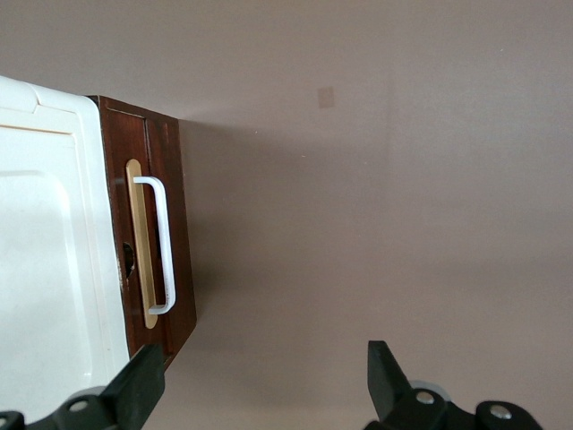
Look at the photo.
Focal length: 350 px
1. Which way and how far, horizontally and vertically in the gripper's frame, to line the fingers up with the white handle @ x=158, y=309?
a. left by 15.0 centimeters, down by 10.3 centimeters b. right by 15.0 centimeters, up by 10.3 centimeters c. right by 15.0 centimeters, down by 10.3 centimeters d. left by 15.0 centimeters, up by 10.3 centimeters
a
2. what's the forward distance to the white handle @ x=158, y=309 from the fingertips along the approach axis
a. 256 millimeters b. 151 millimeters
a
